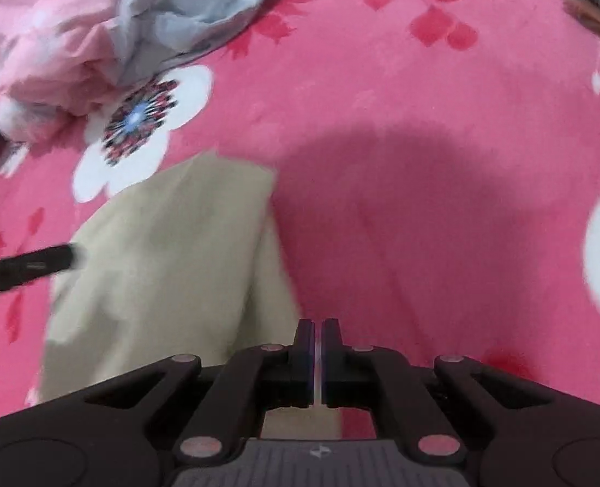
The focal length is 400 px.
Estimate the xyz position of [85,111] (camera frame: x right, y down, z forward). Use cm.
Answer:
(-33.4, -20.0, 54.2)

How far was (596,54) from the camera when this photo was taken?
0.750 feet

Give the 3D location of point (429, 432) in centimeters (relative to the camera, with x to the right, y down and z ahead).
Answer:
(2.1, 3.1, 5.9)

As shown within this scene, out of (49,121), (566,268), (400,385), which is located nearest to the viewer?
(400,385)

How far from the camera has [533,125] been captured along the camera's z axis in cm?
23.7

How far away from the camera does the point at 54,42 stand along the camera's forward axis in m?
0.380

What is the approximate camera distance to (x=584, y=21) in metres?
0.242

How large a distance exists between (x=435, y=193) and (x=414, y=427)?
21.6cm

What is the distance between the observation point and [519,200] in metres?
0.224

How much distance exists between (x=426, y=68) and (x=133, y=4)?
346 millimetres

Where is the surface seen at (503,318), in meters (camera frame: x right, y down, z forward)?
(0.112, 0.042, 0.203)

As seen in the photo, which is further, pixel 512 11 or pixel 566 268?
pixel 512 11

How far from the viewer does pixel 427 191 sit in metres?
0.257

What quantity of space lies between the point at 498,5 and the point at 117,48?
43.6 cm

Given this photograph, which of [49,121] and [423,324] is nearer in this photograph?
[423,324]

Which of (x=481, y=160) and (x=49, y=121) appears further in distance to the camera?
(x=49, y=121)

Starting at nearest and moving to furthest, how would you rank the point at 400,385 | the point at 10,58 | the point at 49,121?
the point at 400,385
the point at 10,58
the point at 49,121

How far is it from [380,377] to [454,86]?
10.63 inches

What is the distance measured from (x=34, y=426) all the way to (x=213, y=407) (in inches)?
1.32

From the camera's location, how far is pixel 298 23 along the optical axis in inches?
16.18

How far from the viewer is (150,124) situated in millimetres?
452

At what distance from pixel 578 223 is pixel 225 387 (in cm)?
22.0

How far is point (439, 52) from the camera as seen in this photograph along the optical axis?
0.990ft
